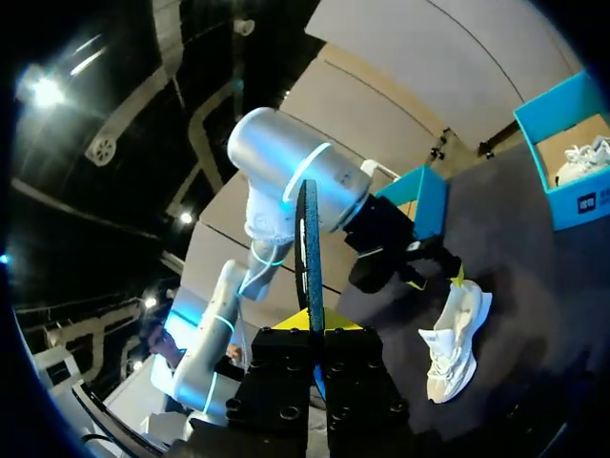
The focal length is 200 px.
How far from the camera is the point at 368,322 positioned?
725mm

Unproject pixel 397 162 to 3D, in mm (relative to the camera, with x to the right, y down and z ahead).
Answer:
(938, -847, 2129)

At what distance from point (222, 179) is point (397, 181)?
218.24 inches

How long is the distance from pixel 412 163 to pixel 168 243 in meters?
6.654

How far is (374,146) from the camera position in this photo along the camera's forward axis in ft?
6.750

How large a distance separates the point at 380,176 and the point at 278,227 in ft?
6.844

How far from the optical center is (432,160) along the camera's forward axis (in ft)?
6.971

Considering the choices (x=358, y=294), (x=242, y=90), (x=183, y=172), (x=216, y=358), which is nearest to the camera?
(x=216, y=358)

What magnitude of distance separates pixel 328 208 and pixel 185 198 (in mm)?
6119

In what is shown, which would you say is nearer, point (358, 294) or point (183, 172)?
point (358, 294)

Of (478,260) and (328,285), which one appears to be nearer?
(478,260)

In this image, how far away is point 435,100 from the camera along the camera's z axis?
3.884 ft

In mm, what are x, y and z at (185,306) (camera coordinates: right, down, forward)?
(-1374, 745, 1651)

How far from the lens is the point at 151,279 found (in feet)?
15.473

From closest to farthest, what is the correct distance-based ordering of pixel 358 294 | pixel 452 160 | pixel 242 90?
pixel 358 294 < pixel 452 160 < pixel 242 90

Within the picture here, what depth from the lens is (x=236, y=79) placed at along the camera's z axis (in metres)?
3.527

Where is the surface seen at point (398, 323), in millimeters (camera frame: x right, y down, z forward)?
(265, 293, 577)

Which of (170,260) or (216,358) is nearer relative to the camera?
(216,358)

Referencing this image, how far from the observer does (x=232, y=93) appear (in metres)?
3.808

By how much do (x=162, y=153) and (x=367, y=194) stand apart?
16.773 ft

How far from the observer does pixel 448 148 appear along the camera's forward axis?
6.241 feet

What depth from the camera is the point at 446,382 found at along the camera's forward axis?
25.9cm

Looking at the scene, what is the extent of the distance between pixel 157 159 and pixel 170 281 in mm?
3857
